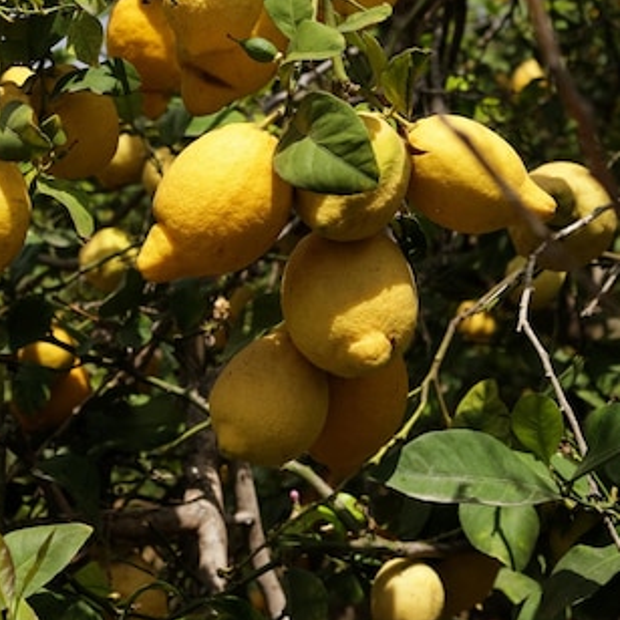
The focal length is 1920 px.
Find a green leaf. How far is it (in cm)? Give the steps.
Position in the image: (470, 472)
Endpoints: (397, 463), (554, 482)
Size in pixels = sqrt((554 - 397)**2 + (482 - 463)**2) = 158 px
Real size ~ 8.2 cm
Depth = focal length * real size / size in pixels = 1920 * 8.2 / 158 = 99.6 cm
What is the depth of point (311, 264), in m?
0.921
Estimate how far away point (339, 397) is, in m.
0.971
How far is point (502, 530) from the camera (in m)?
1.062
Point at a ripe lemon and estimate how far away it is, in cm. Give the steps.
Position in the image: (216, 206)
Endpoints: (158, 282), (272, 135)
Size in pixels = sqrt((272 - 158)**2 + (282 - 135)**2) = 186 px
Real size ~ 9.0 cm
Depth = focal length * real size / size in pixels = 1920 * 9.0 / 186 = 92.9 cm
